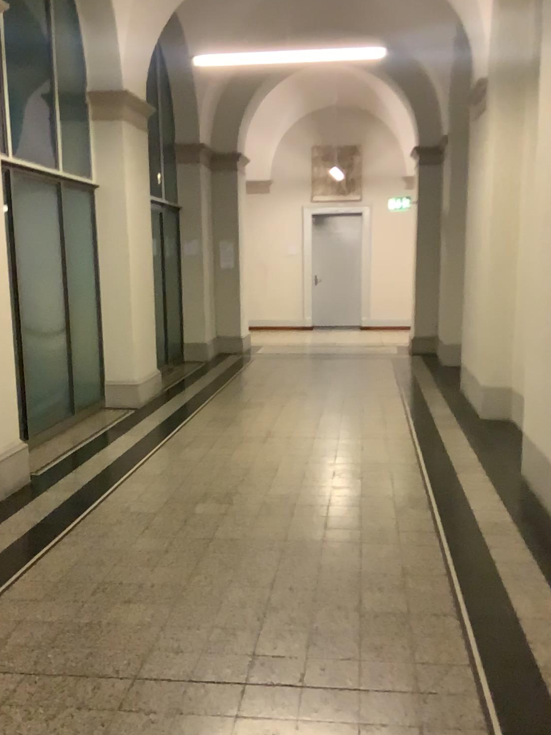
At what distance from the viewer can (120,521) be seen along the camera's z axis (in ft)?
14.5

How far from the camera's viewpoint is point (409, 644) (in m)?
2.97

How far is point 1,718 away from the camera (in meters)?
2.53

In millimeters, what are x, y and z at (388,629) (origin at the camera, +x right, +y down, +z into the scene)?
(445, 1037, 3095)

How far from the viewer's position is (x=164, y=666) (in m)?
2.84

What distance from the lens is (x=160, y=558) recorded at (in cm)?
387

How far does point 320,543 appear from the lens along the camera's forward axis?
4035mm

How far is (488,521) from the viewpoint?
14.0 feet

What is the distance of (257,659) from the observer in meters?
2.88

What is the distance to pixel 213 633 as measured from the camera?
3.09 metres

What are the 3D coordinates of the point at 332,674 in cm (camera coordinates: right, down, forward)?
(20, 109, 277)
